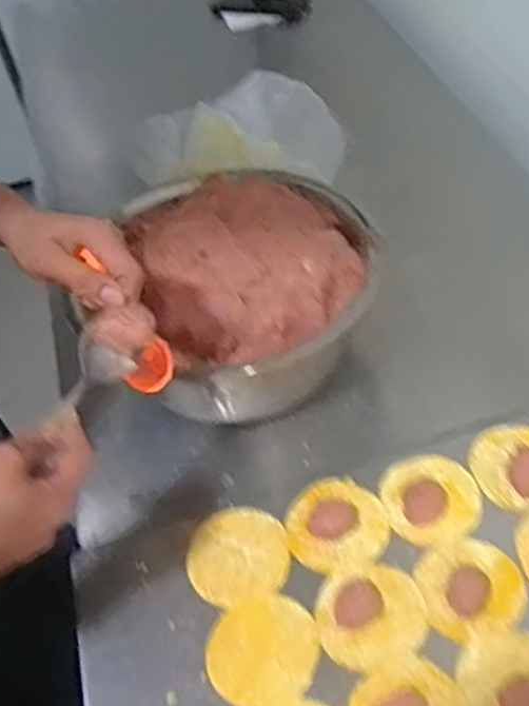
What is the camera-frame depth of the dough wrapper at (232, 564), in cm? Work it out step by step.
Opposite edges: (186, 558), (292, 558)
True span across the view ≈ 8.8 cm
Span in the image = 292 − 186 = 106 px
Focal length ≈ 730 px
Distance from the camera = focal length × true span / span in the image = 730 × 8.8 / 106 = 60.6 cm
